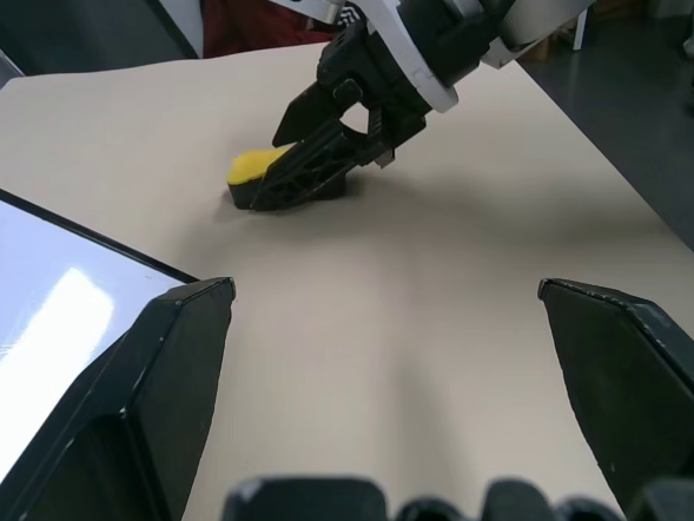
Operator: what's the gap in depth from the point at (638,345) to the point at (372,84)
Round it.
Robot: 16 centimeters.
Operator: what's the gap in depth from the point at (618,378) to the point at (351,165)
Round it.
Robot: 18 centimeters.
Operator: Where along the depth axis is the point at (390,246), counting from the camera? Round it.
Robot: 24 centimeters.
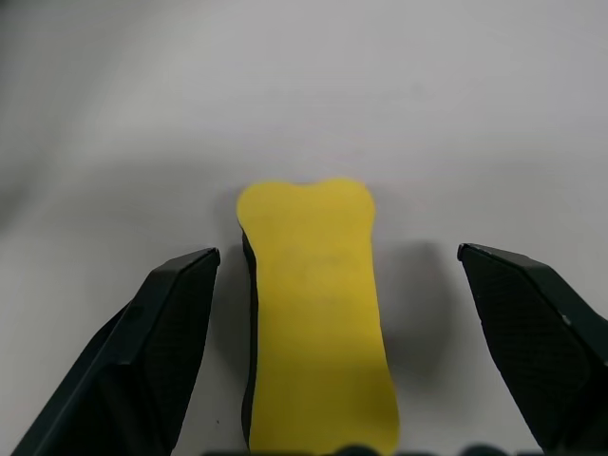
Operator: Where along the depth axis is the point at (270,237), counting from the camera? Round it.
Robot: 10 centimeters.
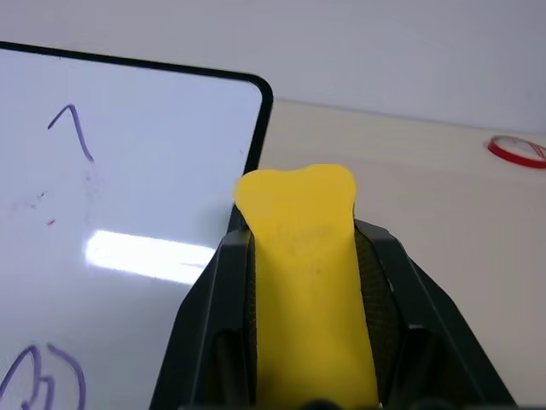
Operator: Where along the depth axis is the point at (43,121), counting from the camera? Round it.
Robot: 16 centimeters.
